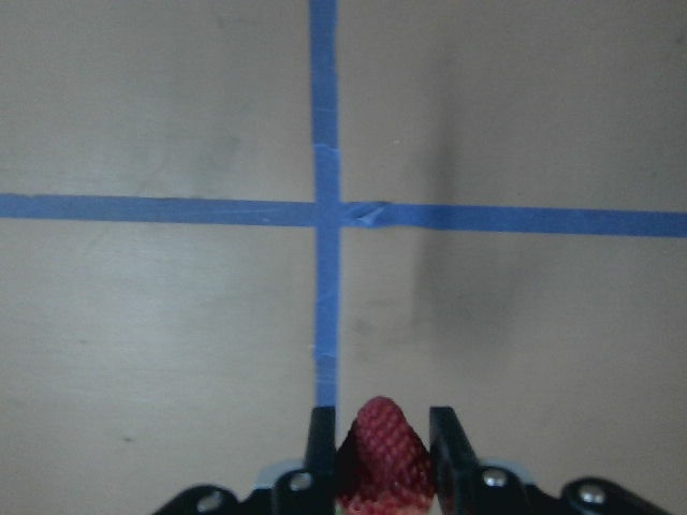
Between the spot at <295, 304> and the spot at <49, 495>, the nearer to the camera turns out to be the spot at <295, 304>.
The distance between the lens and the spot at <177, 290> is 208 millimeters.
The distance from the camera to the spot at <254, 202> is 195 millimeters.
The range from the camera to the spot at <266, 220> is 197 millimeters.
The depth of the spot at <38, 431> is 231 millimeters.
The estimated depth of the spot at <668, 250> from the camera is 195 millimeters.
